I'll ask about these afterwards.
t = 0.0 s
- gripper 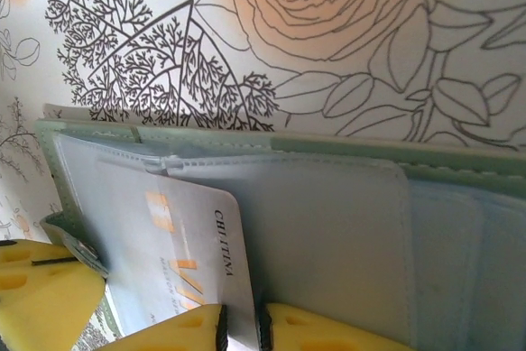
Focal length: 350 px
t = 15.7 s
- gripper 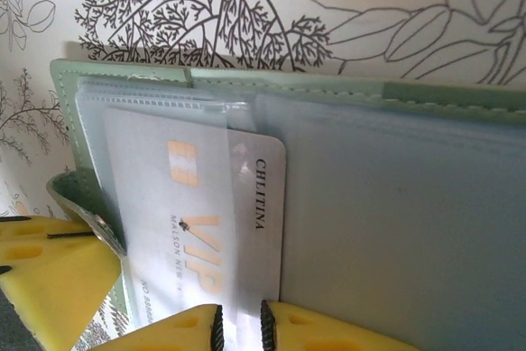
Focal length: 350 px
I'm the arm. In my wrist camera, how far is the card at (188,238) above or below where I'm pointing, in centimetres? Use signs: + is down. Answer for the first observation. -2.0
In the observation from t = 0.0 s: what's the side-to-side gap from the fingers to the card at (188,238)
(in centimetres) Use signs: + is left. +1.5
